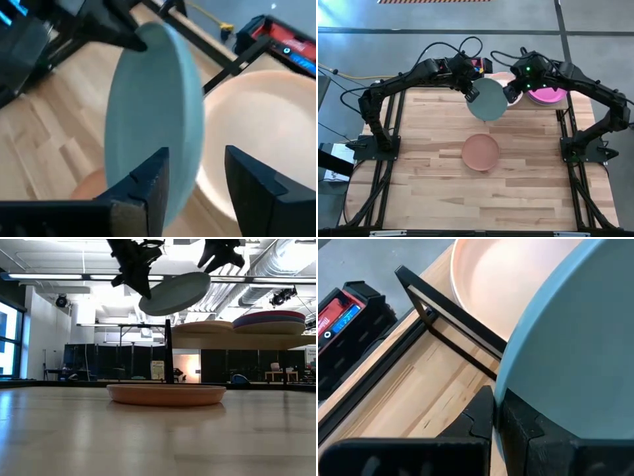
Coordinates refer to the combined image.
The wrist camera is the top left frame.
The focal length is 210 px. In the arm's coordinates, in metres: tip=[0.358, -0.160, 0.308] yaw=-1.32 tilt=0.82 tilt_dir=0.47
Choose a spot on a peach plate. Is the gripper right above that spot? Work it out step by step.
Peach plate: at (279, 131)
Going straight down, the gripper lands at: (216, 190)
Error right in the image ~ 0.083 m
Error up in the image ~ 0.070 m
Image right, in the arm's axes = (cos(yaw), sin(yaw)) = (cos(-1.32), sin(-1.32)) = (0.248, -0.969)
Image up, in the arm's axes = (-sin(yaw), cos(yaw)) = (0.969, 0.248)
Move = error right * image right + error up * image up = 0.083 * (0.248, -0.969) + 0.070 * (0.969, 0.248) = (0.088, -0.063) m
Target = tip + move = (0.358, -0.160) + (0.088, -0.063) = (0.446, -0.223) m
Length of the move = sqrt(0.088**2 + (-0.063)**2) = 0.108 m
Lined up (within 0.02 m)? 0.108 >= 0.02, so no
